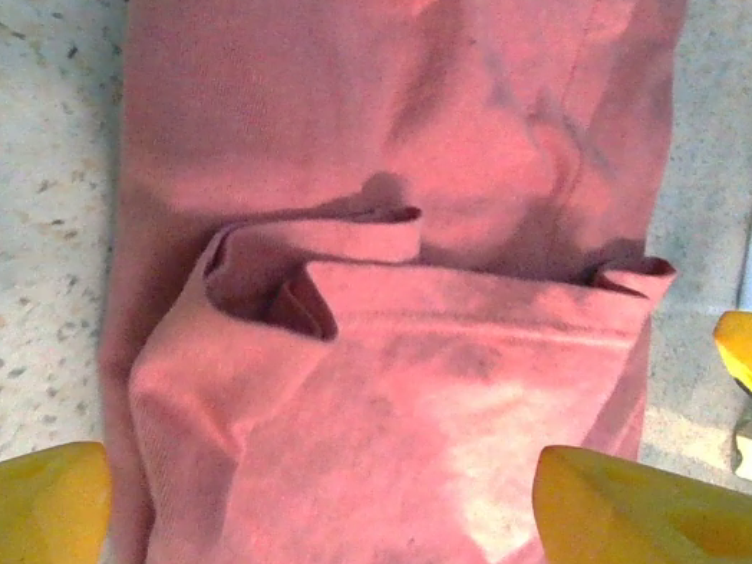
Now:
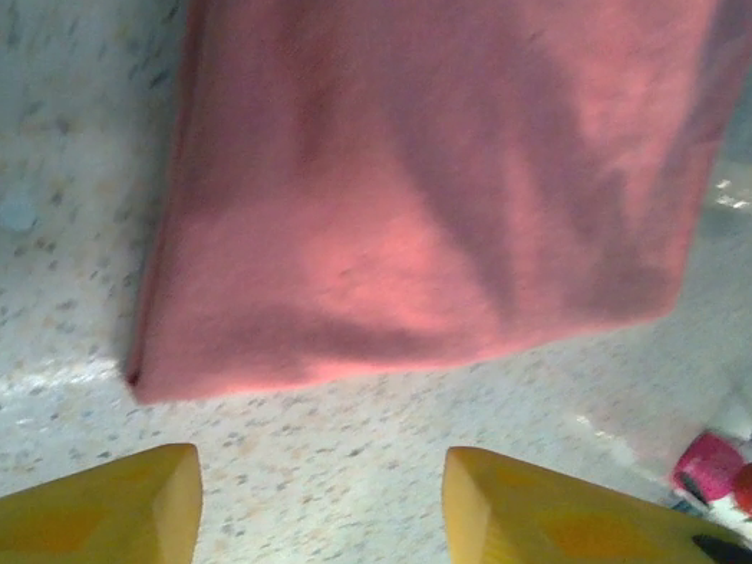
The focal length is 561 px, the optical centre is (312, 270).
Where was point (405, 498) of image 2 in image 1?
out of view
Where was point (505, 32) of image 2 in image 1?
[384, 560]
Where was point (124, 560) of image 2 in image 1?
on the gripper
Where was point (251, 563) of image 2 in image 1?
out of view
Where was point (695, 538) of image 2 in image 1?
on the gripper
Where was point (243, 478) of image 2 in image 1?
out of view
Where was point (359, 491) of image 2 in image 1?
out of view
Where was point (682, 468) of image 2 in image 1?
out of view
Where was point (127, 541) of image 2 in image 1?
on the gripper
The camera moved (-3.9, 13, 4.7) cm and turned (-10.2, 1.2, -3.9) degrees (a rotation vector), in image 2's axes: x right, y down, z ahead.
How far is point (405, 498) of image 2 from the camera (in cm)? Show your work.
Match in image 1: out of view, so can't triangulate
Depth by eye: about 22.7 cm
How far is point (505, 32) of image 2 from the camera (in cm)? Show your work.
Match in image 1: (384, 560)
Lens distortion: small
Corrected for the turn = (384, 560) rotated by (10.2, -1.2, 3.9) degrees = (352, 446)
Parallax in y = 446 - 32 = 414 px
Pixels from centre = 446 - 270 = 176 px
Depth = (focal length * move down - pixels from centre * move ahead) / parallax = (561 * 13 - 176 * 4.7) / 414 = (7293 - 827.2) / 414 = 6465.8 / 414 = 15.6 cm
